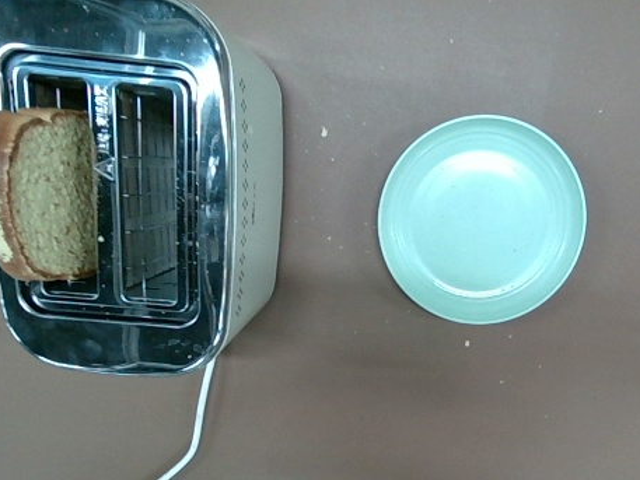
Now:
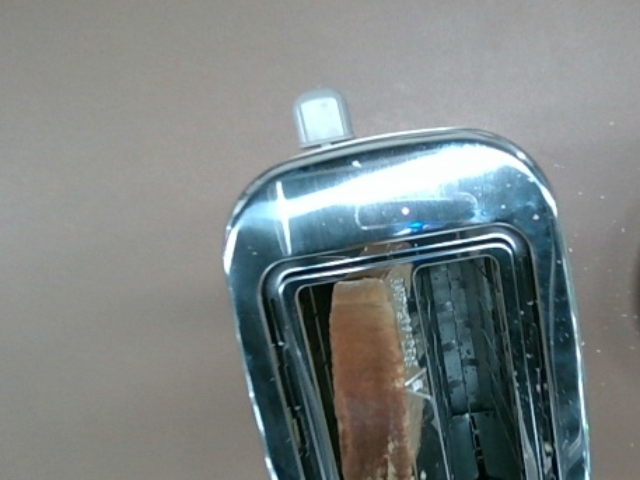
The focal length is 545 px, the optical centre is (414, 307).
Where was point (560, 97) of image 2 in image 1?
[346, 35]
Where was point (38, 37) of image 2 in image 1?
out of view
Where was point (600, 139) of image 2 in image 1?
[371, 77]
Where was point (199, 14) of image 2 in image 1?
out of view
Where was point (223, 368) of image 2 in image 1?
hidden
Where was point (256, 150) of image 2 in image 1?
hidden
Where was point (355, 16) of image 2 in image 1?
out of view
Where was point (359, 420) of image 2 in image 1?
moved
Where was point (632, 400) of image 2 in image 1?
[361, 295]
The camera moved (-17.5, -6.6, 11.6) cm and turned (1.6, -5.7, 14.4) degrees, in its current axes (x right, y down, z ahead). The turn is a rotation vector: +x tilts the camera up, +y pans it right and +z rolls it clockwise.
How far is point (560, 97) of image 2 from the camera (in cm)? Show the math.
Same point in image 1: (346, 35)
Lens distortion: small
With the camera's turn undone = (346, 35) rotated by (-1.6, 5.7, -14.4) degrees = (339, 75)
Disparity in x = 339 - 560 = -221 px
Pixels from centre = 339 - 414 = -75 px
Depth = (focal length * move right - pixels from centre * move ahead) / disparity = (545 * (-17.5) - (-75) * 11.6) / (-221) = (-9537.5 - (-870)) / (-221) = -8667.5 / (-221) = 39.2 cm
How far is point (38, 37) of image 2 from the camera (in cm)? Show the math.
Same point in image 1: out of view, so can't triangulate
Estimated depth ~ 37.9 cm
